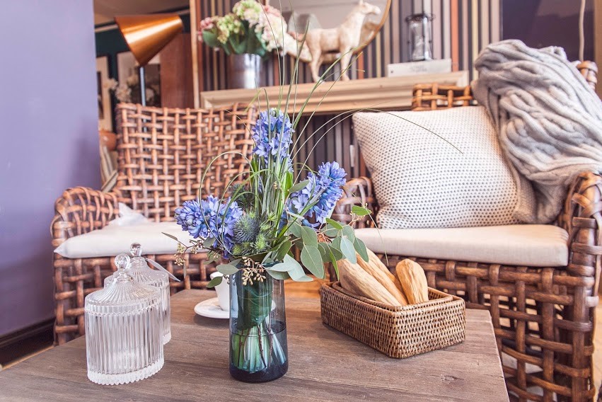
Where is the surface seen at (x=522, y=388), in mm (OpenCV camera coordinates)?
(531, 448, 1102)

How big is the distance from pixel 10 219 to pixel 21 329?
402 mm

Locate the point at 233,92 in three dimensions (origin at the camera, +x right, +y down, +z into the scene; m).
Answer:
(-0.39, -0.63, 2.67)

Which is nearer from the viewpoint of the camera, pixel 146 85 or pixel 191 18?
pixel 191 18

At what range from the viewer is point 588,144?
136cm

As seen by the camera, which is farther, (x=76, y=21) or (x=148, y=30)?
(x=148, y=30)

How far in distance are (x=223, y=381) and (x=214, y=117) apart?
1451 millimetres

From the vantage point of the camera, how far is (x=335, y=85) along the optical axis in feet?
8.31

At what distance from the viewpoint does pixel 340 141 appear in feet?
9.32

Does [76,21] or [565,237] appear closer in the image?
[565,237]

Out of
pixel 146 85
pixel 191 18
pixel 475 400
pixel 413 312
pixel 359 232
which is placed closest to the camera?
pixel 475 400

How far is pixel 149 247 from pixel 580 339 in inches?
44.0

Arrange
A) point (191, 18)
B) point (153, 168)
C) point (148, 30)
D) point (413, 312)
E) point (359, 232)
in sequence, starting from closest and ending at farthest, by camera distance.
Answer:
point (413, 312) → point (359, 232) → point (153, 168) → point (148, 30) → point (191, 18)

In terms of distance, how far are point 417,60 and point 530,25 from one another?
64 centimetres

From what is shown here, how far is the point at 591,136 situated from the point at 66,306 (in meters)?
1.59

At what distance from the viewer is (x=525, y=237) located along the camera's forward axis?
1.14 m

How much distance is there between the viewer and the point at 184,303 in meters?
1.01

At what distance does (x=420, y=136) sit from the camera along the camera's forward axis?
1.53 metres

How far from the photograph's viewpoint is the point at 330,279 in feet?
4.43

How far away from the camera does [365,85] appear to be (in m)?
2.49

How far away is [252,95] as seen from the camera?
2.63 meters

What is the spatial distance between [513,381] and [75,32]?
6.73 ft

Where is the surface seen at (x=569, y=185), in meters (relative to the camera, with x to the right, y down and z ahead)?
(0.76, -0.05, 1.30)
